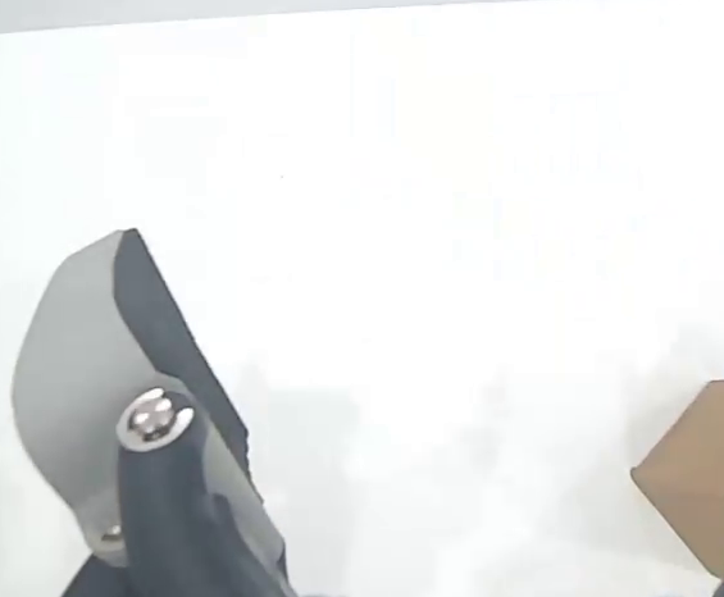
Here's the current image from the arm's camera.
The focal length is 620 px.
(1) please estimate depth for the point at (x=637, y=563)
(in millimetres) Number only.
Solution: 317
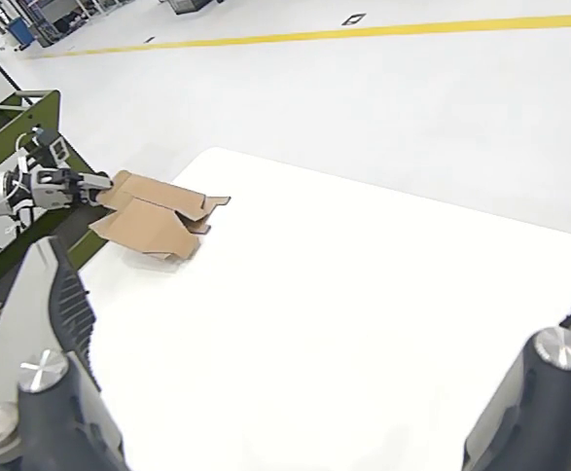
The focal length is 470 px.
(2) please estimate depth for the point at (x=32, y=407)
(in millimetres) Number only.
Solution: 76
